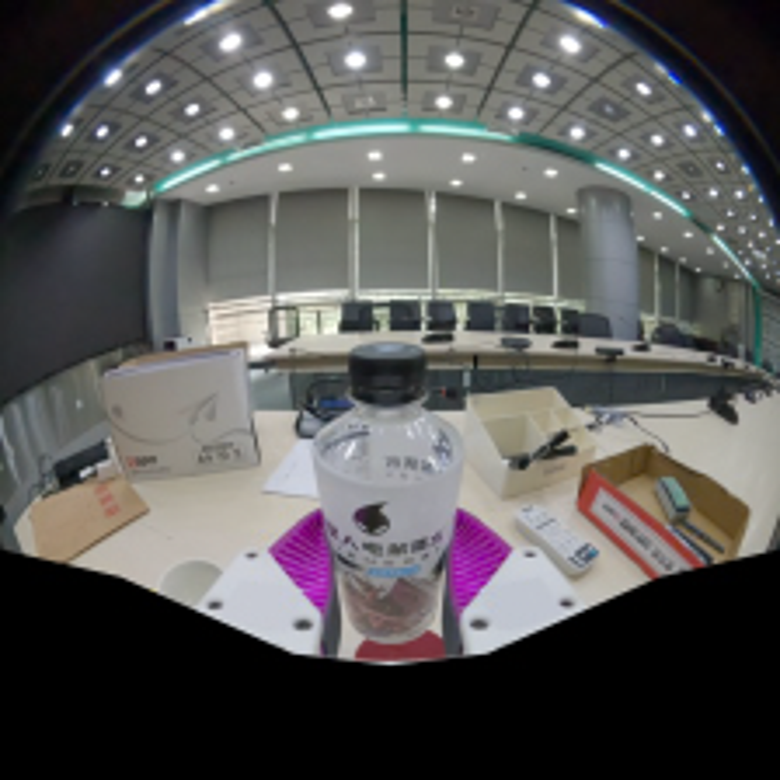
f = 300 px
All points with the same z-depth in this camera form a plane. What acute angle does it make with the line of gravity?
17 degrees.
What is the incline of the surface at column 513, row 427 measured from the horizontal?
89 degrees.
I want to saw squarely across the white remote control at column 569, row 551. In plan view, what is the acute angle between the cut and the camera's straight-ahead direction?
66 degrees.
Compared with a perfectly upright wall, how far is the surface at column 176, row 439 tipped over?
1 degree.
